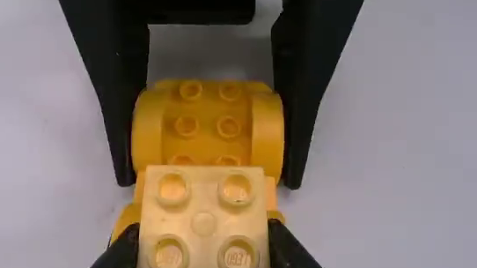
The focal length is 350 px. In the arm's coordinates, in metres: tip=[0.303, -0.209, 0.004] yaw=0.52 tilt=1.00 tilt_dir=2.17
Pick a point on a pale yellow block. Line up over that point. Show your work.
Pale yellow block: pixel (203, 254)
Going straight down, the gripper lands at: (204, 240)
Error right in the image ~ 0.001 m
Error up in the image ~ -0.005 m
Image right, in the arm's axes = (cos(yaw), sin(yaw)) = (cos(0.52), sin(0.52)) = (0.868, 0.497)
Image up, in the arm's axes = (-sin(yaw), cos(yaw)) = (-0.497, 0.868)
Move = error right * image right + error up * image up = 0.001 * (0.868, 0.497) + (-0.005) * (-0.497, 0.868) = (0.003, -0.004) m
New position = tip + move = (0.303, -0.209) + (0.003, -0.004) = (0.306, -0.213) m
Length of the move = sqrt(0.003**2 + (-0.004)**2) = 0.005 m
Lined up to begin with (within 0.02 m)? 0.005 < 0.02, so yes
